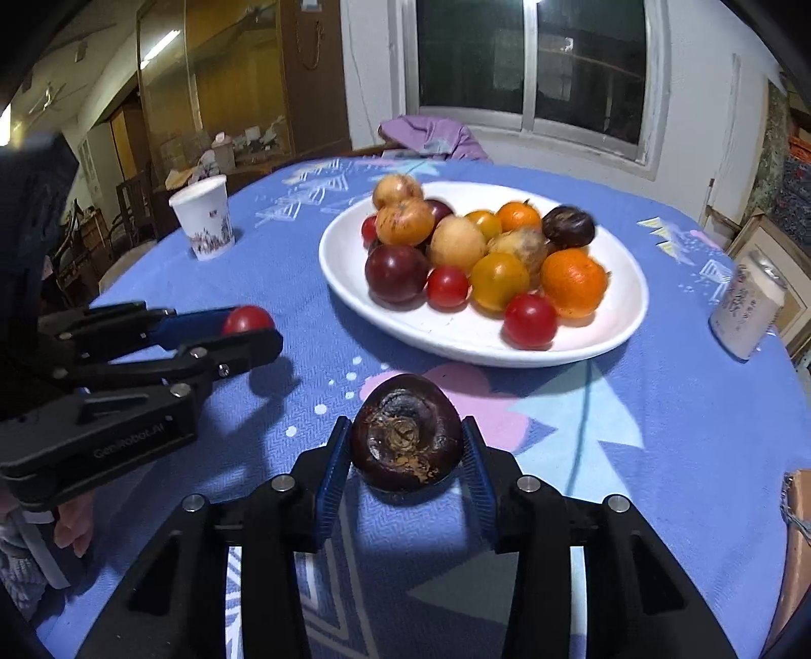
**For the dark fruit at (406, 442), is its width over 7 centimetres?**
no

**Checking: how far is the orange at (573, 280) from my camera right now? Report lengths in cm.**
17.0

